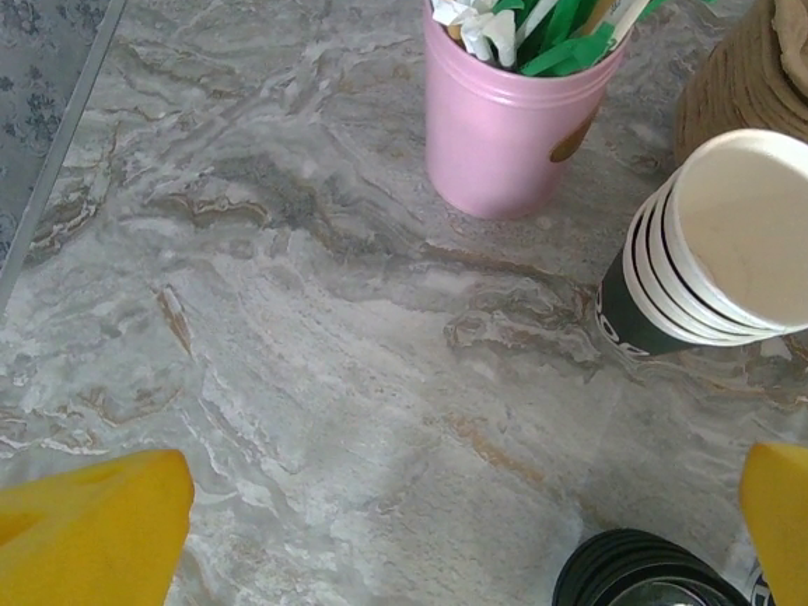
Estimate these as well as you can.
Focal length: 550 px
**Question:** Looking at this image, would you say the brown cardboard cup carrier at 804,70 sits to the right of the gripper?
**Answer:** yes

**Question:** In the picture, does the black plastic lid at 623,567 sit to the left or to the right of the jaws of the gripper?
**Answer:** right

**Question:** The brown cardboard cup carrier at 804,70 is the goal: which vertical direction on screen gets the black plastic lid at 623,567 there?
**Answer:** up

